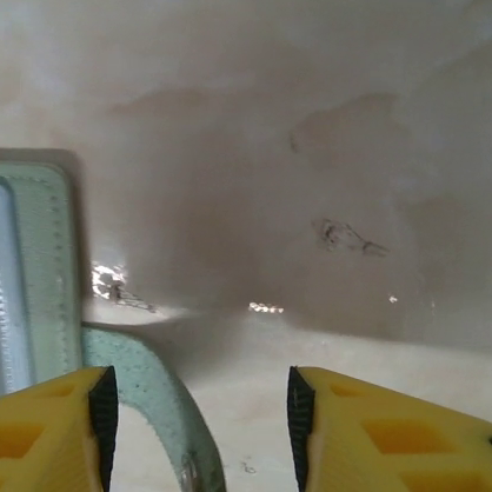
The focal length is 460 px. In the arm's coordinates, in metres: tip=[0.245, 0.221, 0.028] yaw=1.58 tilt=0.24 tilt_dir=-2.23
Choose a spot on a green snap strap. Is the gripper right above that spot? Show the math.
Green snap strap: at (159, 399)
Spot straight below the gripper: (217, 336)
Gap right in the picture ≈ -0.013 m
Gap up in the picture ≈ -0.016 m
Picture right, in the arm's axes = (cos(yaw), sin(yaw)) = (cos(1.58), sin(1.58)) = (-0.009, 1.000)
Picture up, in the arm's axes = (-sin(yaw), cos(yaw)) = (-1.000, -0.009)
Move = gap right * picture right + gap up * picture up = -0.013 * (-0.009, 1.000) + (-0.016) * (-1.000, -0.009) = (0.016, -0.013) m
Target = tip + move = (0.245, 0.221) + (0.016, -0.013) = (0.261, 0.208) m
Distance to move = sqrt(0.016^2 + (-0.013)^2) = 0.021 m
Lined up (within 0.02 m)? 0.021 >= 0.02, so no
